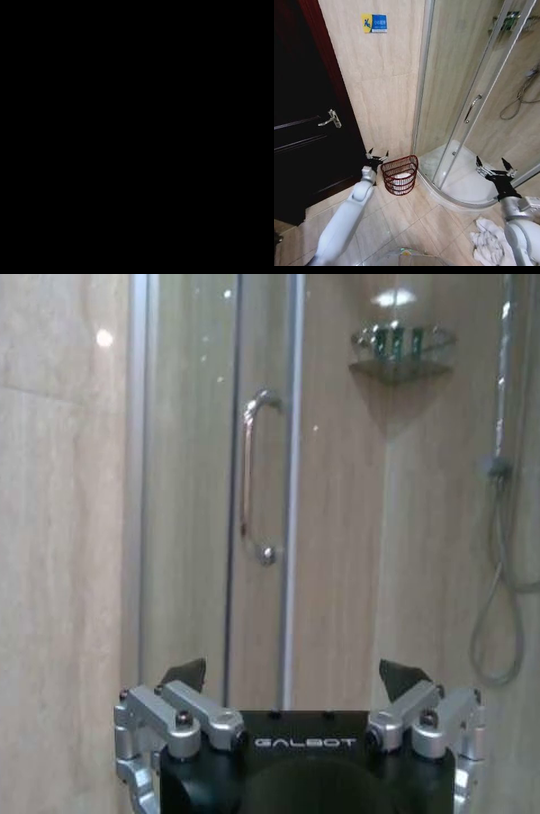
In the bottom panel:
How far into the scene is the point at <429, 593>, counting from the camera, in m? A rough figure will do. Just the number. 1.10
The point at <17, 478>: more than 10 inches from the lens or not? Yes
